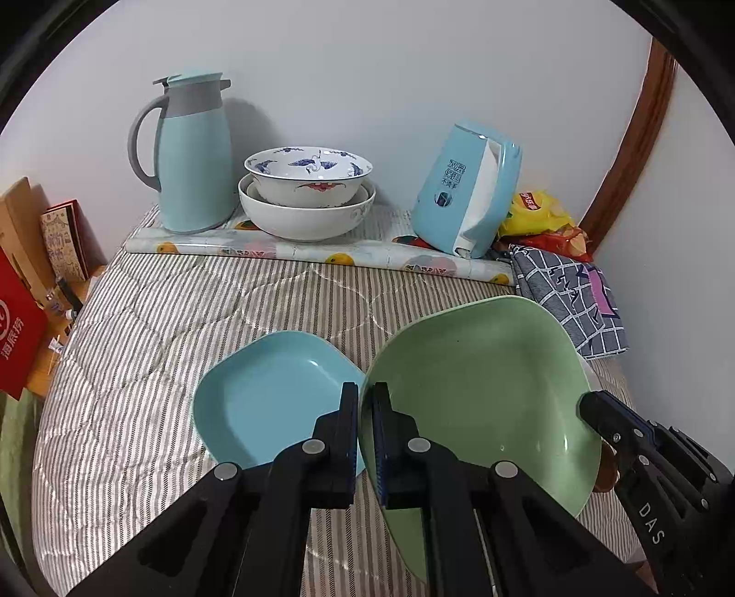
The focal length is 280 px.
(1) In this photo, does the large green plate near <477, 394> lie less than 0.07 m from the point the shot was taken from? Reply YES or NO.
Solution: NO
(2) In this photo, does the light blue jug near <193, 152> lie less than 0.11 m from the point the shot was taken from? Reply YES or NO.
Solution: NO
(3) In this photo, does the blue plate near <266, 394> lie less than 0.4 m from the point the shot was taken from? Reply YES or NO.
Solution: YES
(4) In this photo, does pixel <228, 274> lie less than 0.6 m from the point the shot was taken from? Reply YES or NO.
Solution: YES
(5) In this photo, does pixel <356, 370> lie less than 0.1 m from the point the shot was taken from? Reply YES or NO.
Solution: NO
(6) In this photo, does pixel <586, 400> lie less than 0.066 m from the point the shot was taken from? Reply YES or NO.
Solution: NO
